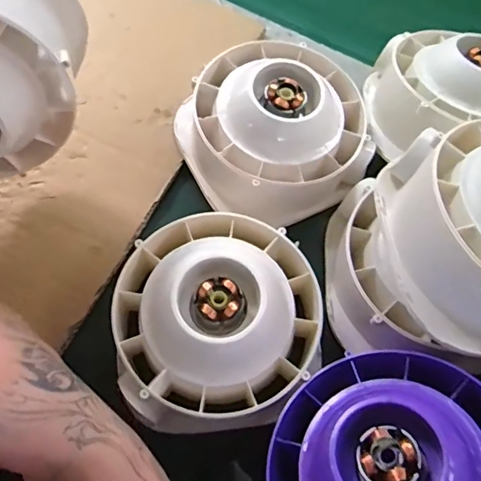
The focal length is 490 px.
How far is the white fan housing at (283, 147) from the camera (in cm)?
37.0
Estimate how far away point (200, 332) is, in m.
0.28
